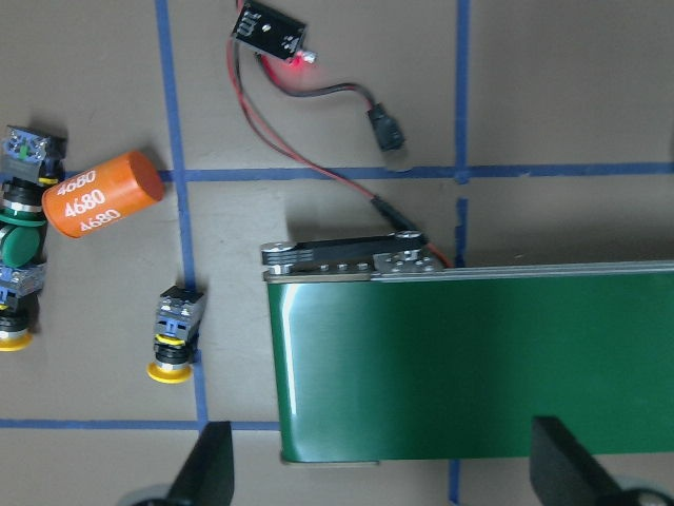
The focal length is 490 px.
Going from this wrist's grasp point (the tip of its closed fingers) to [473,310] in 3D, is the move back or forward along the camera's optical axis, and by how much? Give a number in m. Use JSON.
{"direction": "forward", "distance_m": 0.199}

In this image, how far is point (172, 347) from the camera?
0.42 m

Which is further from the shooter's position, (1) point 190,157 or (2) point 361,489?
(2) point 361,489

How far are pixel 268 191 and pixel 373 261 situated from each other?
0.372ft

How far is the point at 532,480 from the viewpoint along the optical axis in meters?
0.14

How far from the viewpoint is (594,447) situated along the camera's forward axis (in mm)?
380

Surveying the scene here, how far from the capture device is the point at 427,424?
38.0 centimetres

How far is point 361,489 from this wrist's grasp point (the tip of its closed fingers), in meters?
0.36

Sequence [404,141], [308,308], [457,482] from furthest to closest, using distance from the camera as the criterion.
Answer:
[457,482]
[404,141]
[308,308]

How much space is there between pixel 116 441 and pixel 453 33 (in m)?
0.48

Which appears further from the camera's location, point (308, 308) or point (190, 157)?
point (190, 157)

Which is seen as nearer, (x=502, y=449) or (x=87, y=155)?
(x=502, y=449)

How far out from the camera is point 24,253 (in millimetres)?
416

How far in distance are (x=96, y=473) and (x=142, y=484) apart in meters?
0.05

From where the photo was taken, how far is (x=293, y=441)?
1.272 feet

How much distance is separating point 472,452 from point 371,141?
0.862 feet

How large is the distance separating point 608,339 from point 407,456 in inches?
6.95

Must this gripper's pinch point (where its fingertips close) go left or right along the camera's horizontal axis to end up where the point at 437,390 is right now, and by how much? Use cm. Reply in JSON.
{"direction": "right", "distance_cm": 6.2}

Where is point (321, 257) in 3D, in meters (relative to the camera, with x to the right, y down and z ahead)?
(-0.014, 0.002, 0.366)

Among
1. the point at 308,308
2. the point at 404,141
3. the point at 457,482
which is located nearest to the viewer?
the point at 308,308

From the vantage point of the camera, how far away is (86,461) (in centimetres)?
48.5

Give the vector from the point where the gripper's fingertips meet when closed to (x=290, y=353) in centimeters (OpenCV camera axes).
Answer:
(-5.0, 1.8, 21.2)

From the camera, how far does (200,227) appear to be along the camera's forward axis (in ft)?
1.41

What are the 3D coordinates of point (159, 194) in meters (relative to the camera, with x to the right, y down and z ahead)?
(-0.149, -0.050, 0.403)

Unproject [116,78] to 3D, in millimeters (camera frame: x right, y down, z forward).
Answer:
(-185, -146, 404)

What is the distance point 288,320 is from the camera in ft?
1.20

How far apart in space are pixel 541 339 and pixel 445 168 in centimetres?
15.6
